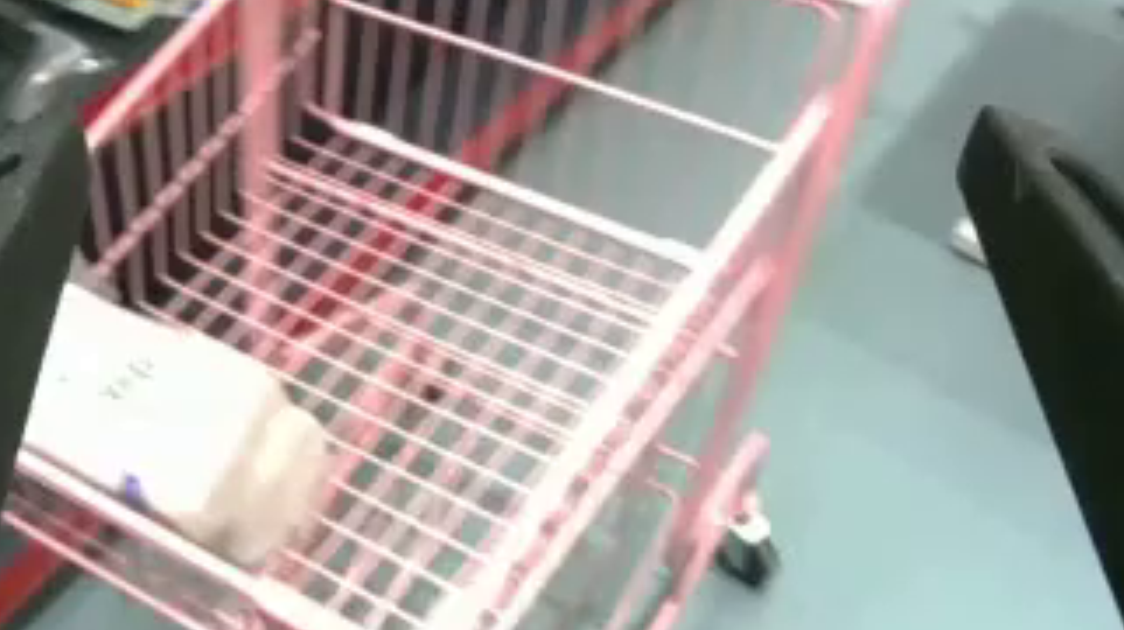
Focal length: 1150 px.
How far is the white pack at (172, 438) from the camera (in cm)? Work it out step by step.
Physical size: about 7.9 cm
Opposite edges: (137, 510), (220, 344)
Size in pixels = sqrt((220 - 137)^2 + (510 - 344)^2) = 186 px
Depth = focal length * physical size / size in pixels = 1150 * 7.9 / 186 = 48.8 cm
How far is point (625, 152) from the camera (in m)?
1.62
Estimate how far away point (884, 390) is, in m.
1.33
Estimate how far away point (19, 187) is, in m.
0.11
